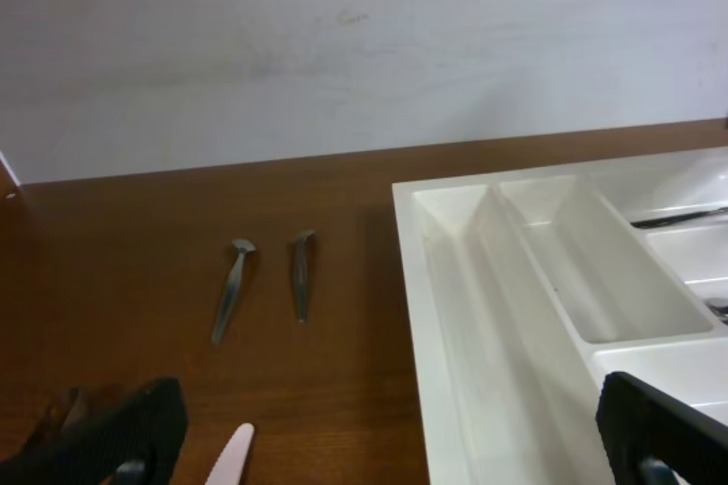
Q: Is the gripper going to be short of the metal spoon at <241, 244> even after moving 200 mm in the direction it points?
A: yes
Q: Lateral offset direction of the metal spoon at <241, 244> relative to the TCP: left or right?
A: left
Q: How far are you from the white tray at <503, 253>? Measure from the fingertips.
A: My estimate: 295 mm.
